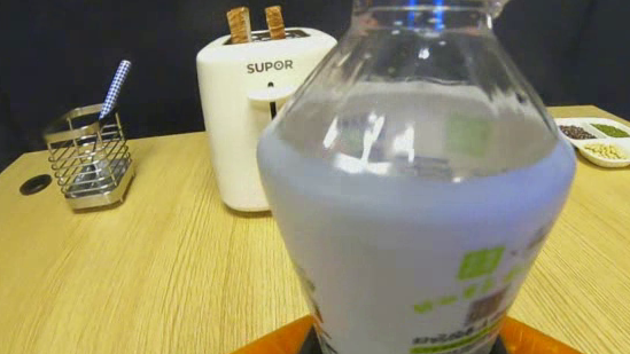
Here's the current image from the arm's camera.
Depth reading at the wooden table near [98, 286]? 24.9 cm from the camera.
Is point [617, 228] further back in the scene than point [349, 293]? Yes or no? Yes
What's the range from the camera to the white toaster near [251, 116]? Roughly 28.2 cm from the viewpoint.
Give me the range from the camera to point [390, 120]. About 6.2 cm from the camera.
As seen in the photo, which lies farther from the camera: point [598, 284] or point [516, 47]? Point [516, 47].
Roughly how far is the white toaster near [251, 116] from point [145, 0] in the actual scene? approx 37.6 cm
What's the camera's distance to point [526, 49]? I'd estimate 57.6 cm.
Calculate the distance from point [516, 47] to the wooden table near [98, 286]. That's roughly 72.6 cm.
